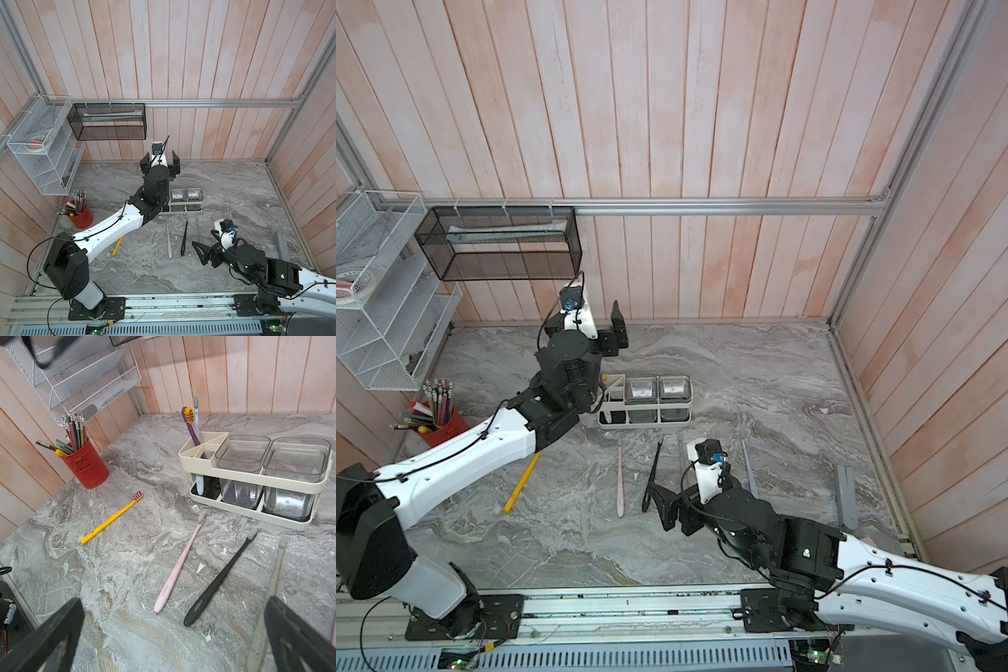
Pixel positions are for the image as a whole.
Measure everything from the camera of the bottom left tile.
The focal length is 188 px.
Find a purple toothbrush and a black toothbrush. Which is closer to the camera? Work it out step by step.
Purple toothbrush: pixel (191, 429), depth ≈ 34.0 cm
Black toothbrush: pixel (222, 577), depth ≈ 30.1 cm
Comparison: 30.1 < 34.0
Closer to the camera: black toothbrush
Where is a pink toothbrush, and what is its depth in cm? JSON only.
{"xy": [179, 566], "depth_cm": 33.7}
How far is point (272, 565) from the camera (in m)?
0.297
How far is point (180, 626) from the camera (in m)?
0.281
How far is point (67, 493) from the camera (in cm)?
63.3
